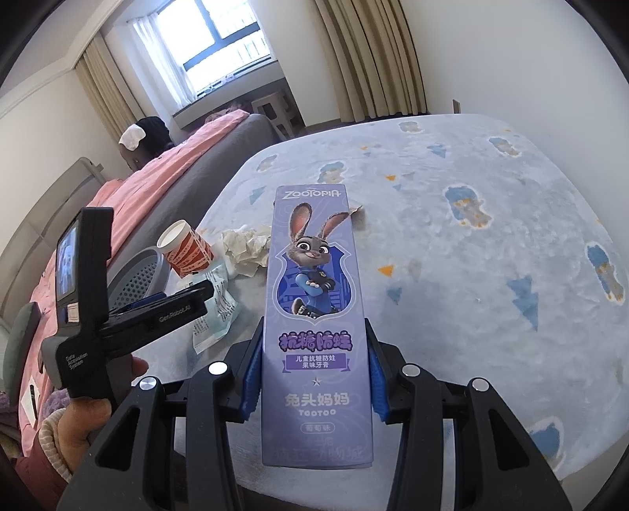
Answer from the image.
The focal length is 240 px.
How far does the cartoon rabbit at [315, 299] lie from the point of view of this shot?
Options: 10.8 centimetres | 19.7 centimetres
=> 10.8 centimetres
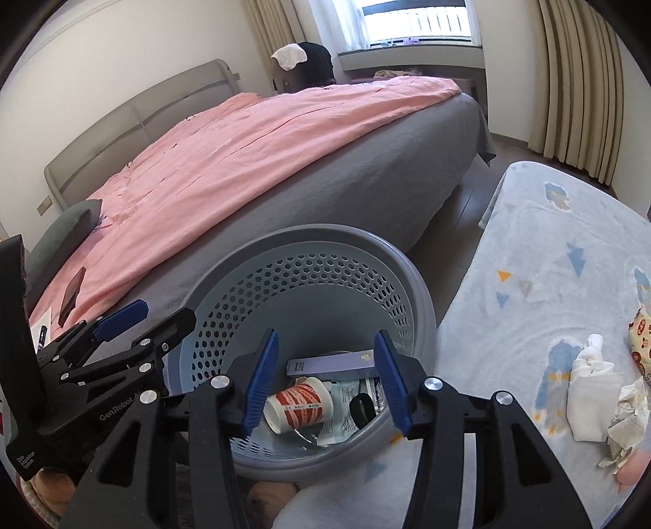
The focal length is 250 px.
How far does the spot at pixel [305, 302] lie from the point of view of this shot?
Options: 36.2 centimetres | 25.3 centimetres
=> 36.2 centimetres
